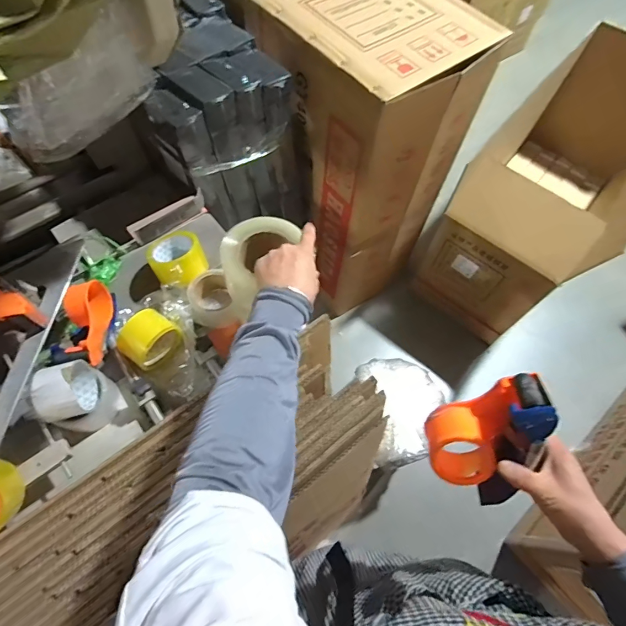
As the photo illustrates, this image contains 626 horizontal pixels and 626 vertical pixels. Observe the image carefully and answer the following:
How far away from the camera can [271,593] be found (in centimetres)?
25.8

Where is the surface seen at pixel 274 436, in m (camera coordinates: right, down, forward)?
(-0.037, 0.121, 0.395)

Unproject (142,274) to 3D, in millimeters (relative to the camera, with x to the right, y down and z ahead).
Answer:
(-342, -78, 810)

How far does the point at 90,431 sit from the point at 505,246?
1.220m

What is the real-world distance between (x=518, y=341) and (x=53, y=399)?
1909 millimetres

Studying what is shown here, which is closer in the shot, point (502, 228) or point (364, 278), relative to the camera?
point (502, 228)

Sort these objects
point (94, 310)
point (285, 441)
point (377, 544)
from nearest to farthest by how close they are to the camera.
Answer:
point (285, 441)
point (94, 310)
point (377, 544)

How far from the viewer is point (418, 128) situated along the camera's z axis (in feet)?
3.156

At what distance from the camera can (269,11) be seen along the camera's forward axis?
0.927 meters

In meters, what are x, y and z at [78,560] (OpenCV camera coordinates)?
(-0.315, 0.332, 0.544)

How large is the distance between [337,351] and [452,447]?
1.134m

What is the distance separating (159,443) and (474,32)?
42.30 inches

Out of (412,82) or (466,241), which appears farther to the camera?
(466,241)

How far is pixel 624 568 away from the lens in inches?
14.97

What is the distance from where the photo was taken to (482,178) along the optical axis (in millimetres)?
1268

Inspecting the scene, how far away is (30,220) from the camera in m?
0.964

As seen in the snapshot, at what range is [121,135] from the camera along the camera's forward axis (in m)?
0.993

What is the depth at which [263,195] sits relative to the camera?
1.129 metres

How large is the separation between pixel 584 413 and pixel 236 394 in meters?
2.004

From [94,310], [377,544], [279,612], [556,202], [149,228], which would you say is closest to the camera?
[279,612]

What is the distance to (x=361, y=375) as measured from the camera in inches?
47.53

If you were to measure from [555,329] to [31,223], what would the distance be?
6.632ft

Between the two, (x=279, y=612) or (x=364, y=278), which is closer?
(x=279, y=612)
